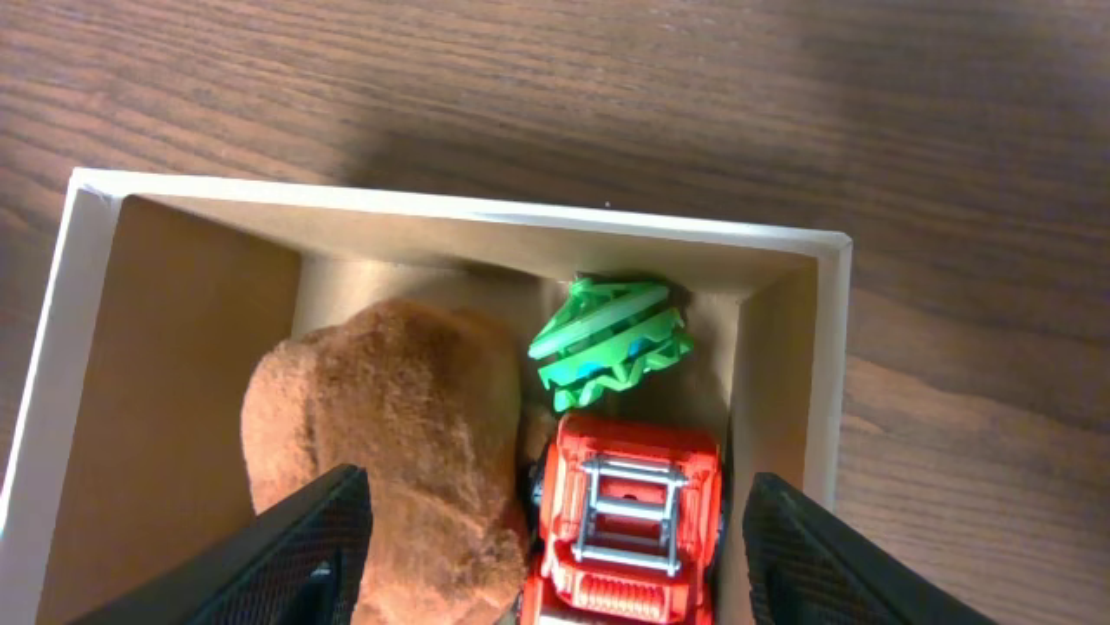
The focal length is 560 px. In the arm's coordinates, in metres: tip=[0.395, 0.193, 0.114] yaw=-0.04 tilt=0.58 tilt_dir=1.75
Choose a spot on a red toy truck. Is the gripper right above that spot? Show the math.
Red toy truck: pixel (630, 474)
Spot straight below the gripper: (581, 467)
Gap right in the picture ≈ 0.013 m
Gap up in the picture ≈ -0.001 m
Picture right, in the arm's axes = (cos(yaw), sin(yaw)) = (cos(-0.04), sin(-0.04)) = (0.999, -0.040)
Picture up, in the arm's axes = (-sin(yaw), cos(yaw)) = (0.040, 0.999)
Move = gap right * picture right + gap up * picture up = 0.013 * (0.999, -0.040) + (-0.001) * (0.040, 0.999) = (0.013, -0.002) m
Target = tip + move = (0.395, 0.193) + (0.013, -0.002) = (0.408, 0.191) m
Length of the move = sqrt(0.013^2 + (-0.002)^2) = 0.013 m
Lined up (within 0.02 m)? 0.013 < 0.02, so yes
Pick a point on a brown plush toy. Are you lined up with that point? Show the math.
Brown plush toy: pixel (387, 393)
Spot straight below the gripper: (581, 467)
Gap right in the picture ≈ -0.048 m
Gap up in the picture ≈ 0.020 m
Picture right, in the arm's axes = (cos(yaw), sin(yaw)) = (cos(-0.04), sin(-0.04)) = (0.999, -0.040)
Picture up, in the arm's axes = (-sin(yaw), cos(yaw)) = (0.040, 0.999)
Move = gap right * picture right + gap up * picture up = -0.048 * (0.999, -0.040) + 0.020 * (0.040, 0.999) = (-0.047, 0.022) m
Target = tip + move = (0.395, 0.193) + (-0.047, 0.022) = (0.348, 0.215) m
Length of the move = sqrt((-0.047)^2 + 0.022^2) = 0.052 m
Lined up (within 0.02 m)? 0.052 >= 0.02, so no
